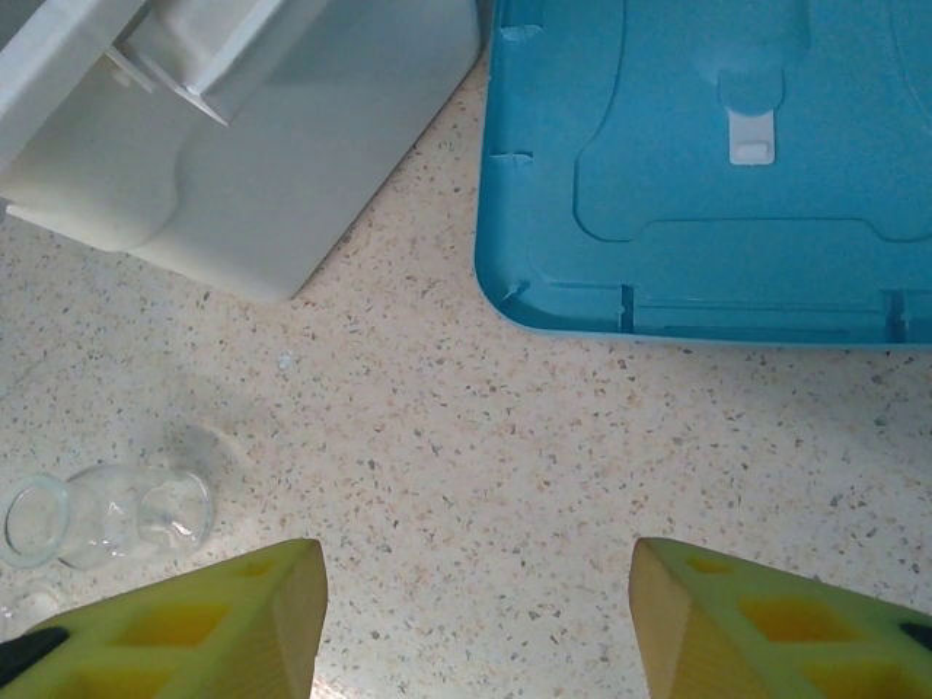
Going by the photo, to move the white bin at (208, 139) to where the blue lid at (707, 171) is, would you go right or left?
Right.
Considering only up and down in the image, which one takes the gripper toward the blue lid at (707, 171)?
Up.
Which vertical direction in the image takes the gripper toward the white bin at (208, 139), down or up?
Up.
